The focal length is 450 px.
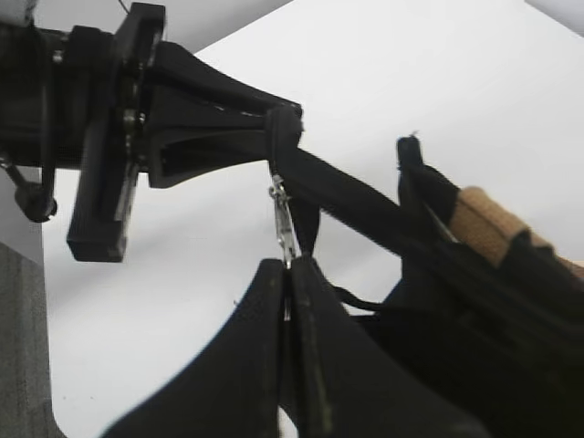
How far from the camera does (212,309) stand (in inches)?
15.32

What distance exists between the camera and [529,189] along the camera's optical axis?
34.8 centimetres

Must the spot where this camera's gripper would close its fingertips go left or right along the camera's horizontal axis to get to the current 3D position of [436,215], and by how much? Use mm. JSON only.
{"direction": "right", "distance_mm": 61}

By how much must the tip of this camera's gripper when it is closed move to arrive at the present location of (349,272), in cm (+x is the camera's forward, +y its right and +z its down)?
(24.1, 4.6, 3.1)

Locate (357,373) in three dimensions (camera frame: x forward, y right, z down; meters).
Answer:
(0.070, 0.010, 0.027)

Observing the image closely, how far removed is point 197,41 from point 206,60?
0.064 meters

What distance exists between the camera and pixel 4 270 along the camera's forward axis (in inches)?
58.69

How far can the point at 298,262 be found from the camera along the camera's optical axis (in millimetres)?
115

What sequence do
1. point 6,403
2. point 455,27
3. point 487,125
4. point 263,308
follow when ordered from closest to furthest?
1. point 263,308
2. point 487,125
3. point 455,27
4. point 6,403

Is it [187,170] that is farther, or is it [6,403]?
[6,403]

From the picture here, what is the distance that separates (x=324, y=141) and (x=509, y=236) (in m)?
0.294

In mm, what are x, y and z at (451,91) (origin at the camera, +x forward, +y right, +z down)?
(424, 148, -104)

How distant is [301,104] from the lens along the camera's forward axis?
19.14 inches

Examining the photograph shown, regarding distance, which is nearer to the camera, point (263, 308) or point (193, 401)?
point (193, 401)

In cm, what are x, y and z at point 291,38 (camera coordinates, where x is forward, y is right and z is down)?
(55.4, -0.3, -20.2)

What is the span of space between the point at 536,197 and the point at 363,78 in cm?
21.4

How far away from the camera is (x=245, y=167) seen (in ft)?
1.529

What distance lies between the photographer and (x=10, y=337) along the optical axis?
1.328 m

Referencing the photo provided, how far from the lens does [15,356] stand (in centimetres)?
128.2

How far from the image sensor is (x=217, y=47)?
0.601 metres

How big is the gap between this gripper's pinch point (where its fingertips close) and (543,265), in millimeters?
101

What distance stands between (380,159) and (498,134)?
0.330 ft

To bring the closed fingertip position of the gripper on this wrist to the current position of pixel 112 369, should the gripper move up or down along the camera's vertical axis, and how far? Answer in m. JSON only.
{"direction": "down", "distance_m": 0.120}

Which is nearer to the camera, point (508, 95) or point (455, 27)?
point (508, 95)

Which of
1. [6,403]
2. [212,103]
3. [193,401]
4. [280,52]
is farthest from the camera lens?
[6,403]

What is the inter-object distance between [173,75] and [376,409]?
0.639 feet

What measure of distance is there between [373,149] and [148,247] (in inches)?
9.62
